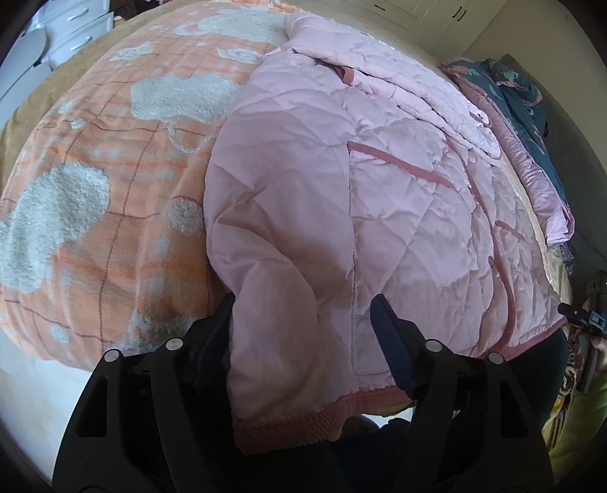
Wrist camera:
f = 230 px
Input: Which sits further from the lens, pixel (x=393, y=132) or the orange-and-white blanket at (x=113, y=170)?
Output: Pixel (x=393, y=132).
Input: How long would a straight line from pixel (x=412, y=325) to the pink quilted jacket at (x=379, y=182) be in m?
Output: ~0.105 meters.
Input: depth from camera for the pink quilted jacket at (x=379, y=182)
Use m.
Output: ~0.156 meters.
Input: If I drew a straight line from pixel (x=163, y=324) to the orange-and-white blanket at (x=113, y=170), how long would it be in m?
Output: ~0.117 meters.
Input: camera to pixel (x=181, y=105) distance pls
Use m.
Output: ~0.165 meters.
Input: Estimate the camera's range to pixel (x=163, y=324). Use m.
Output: ~0.092 meters.
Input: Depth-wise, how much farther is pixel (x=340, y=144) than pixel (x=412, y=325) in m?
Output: ~0.075 meters.
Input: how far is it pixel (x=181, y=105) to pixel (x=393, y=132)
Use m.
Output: ~0.206 meters.
